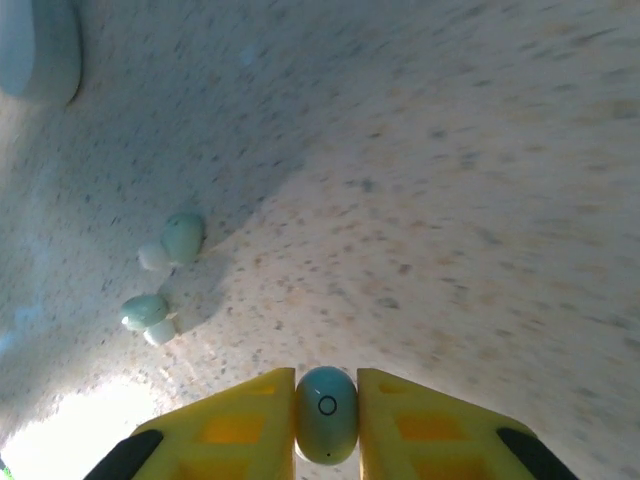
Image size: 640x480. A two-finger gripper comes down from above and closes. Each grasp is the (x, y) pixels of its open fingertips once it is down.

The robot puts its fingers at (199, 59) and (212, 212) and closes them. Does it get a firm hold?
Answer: No

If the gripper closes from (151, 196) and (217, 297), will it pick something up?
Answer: Yes

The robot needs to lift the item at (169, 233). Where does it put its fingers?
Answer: [[160, 222], [213, 266]]

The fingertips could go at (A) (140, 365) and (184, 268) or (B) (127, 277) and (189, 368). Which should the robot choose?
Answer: B

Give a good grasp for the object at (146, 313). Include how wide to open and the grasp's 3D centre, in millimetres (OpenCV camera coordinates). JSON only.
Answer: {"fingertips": [[117, 323], [199, 304]], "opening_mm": 57, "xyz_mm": [-74, 31, 173]}

